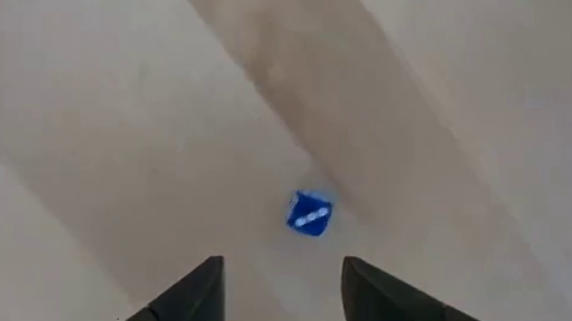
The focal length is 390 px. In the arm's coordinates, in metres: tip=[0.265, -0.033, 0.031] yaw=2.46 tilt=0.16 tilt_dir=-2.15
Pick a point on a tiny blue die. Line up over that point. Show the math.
Tiny blue die: pixel (309, 214)
Going straight down, the gripper lands at: (281, 231)
Gap right in the image ~ 0.011 m
Gap up in the image ~ 0.007 m
Image right, in the arm's axes = (cos(yaw), sin(yaw)) = (cos(2.46), sin(2.46)) = (-0.777, 0.630)
Image up, in the arm's axes = (-sin(yaw), cos(yaw)) = (-0.630, -0.777)
Move = gap right * image right + gap up * image up = 0.011 * (-0.777, 0.630) + 0.007 * (-0.630, -0.777) = (-0.013, 0.001) m
Target = tip + move = (0.265, -0.033) + (-0.013, 0.001) = (0.252, -0.032) m
Length of the move = sqrt((-0.013)**2 + 0.001**2) = 0.013 m
Already lined up (within 0.02 m)? 0.013 < 0.02, so yes
